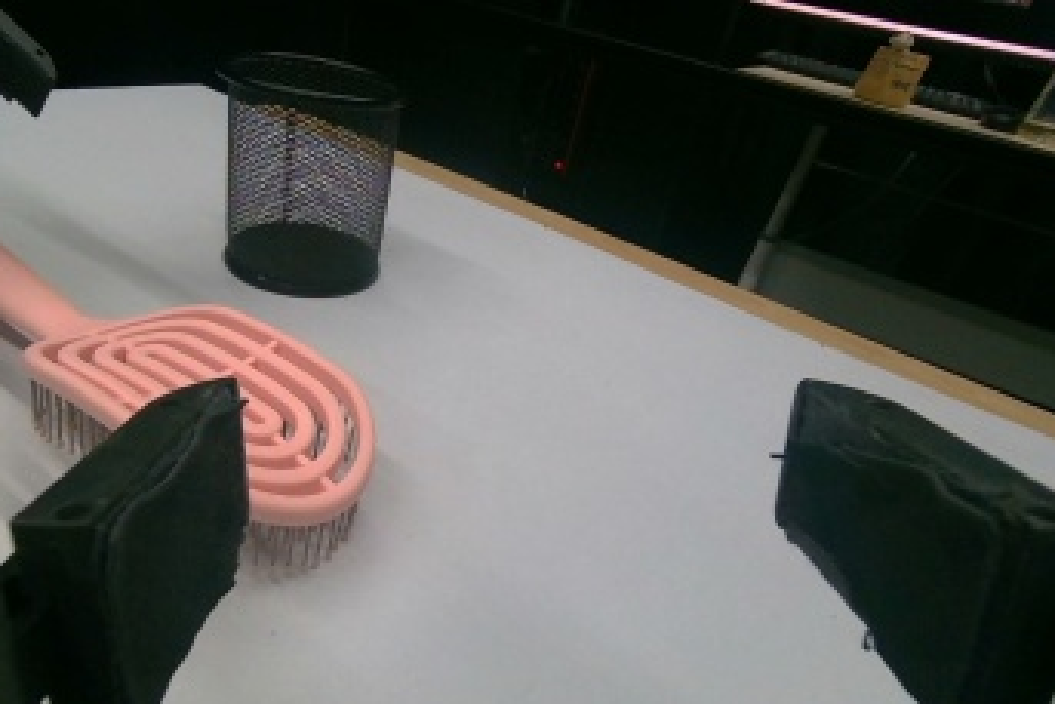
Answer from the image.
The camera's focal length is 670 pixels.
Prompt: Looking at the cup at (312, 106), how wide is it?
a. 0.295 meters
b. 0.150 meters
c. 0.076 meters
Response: c

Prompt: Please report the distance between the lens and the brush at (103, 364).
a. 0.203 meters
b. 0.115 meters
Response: a

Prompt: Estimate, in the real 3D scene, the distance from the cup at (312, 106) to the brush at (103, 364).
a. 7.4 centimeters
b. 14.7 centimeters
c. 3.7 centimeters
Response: b

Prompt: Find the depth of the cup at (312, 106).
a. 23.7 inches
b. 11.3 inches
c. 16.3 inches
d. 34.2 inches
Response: b

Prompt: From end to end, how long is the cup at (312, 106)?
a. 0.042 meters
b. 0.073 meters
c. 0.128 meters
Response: c

